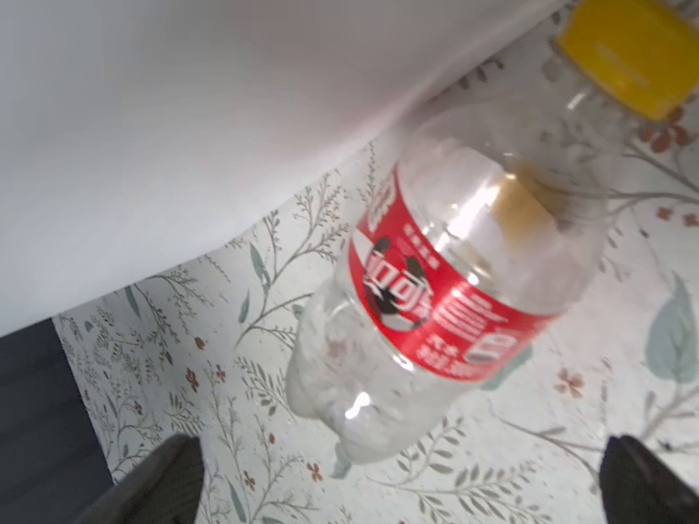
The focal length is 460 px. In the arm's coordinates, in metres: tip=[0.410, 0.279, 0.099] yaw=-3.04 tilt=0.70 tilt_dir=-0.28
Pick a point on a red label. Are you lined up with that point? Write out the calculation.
Red label: at (437, 318)
Spot straight below the gripper: (477, 378)
Offset right in the picture ≈ -0.006 m
Offset up in the picture ≈ 0.019 m
Picture right, in the arm's axes = (cos(yaw), sin(yaw)) = (cos(-3.04), sin(-3.04)) = (-0.995, -0.101)
Picture up, in the arm's axes = (-sin(yaw), cos(yaw)) = (0.101, -0.995)
Move = offset right * picture right + offset up * picture up = -0.006 * (-0.995, -0.101) + 0.019 * (0.101, -0.995) = (0.008, -0.018) m
New position = tip + move = (0.410, 0.279) + (0.008, -0.018) = (0.418, 0.261) m
Distance to move = sqrt(0.008^2 + (-0.018)^2) = 0.01970 m
Lined up (within 0.02 m)? 0.01970 < 0.02, so yes
